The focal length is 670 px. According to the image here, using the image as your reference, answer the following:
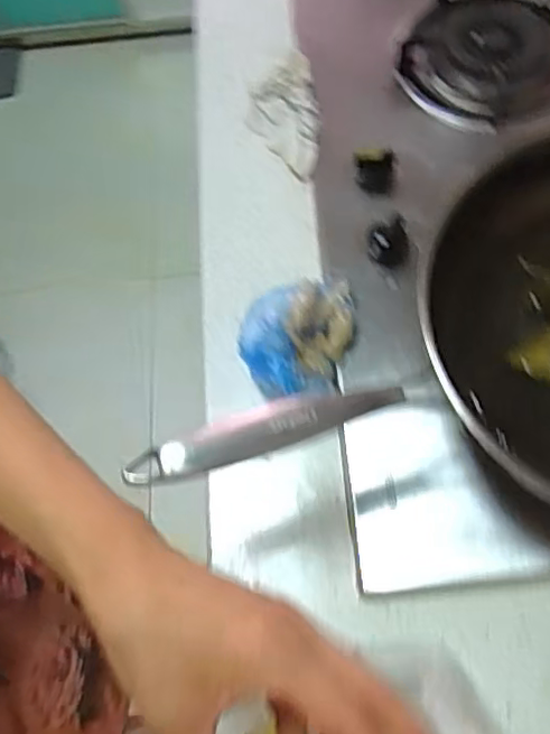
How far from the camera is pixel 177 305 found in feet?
5.155

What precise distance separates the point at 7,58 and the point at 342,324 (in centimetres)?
166.7

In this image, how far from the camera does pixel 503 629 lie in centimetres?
51.4

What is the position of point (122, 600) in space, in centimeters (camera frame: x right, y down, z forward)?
(-6.2, 9.4, 28.9)

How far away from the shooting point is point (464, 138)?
68.2cm

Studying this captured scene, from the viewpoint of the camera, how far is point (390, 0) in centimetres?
80.6

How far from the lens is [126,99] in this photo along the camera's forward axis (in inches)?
71.95

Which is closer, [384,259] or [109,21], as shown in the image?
[384,259]

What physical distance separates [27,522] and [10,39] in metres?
1.873

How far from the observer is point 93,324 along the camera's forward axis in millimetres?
1590

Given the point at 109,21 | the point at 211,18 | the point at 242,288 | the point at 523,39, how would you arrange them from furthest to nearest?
1. the point at 109,21
2. the point at 211,18
3. the point at 523,39
4. the point at 242,288

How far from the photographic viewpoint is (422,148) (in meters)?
0.684

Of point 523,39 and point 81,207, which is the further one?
point 81,207

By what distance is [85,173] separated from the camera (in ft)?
6.009

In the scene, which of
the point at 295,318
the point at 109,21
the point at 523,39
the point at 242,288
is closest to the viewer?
the point at 295,318

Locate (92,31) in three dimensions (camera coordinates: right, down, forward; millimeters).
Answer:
(-497, -929, 1808)

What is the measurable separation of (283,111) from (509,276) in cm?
33.4

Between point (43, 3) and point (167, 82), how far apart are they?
0.377m

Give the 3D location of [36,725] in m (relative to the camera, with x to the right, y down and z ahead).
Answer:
(-0.123, 0.185, 0.374)

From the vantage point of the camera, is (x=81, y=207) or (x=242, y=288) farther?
(x=81, y=207)

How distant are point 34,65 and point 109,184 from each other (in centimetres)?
38.6

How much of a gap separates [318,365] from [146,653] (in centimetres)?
33.9

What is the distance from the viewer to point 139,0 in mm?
1730
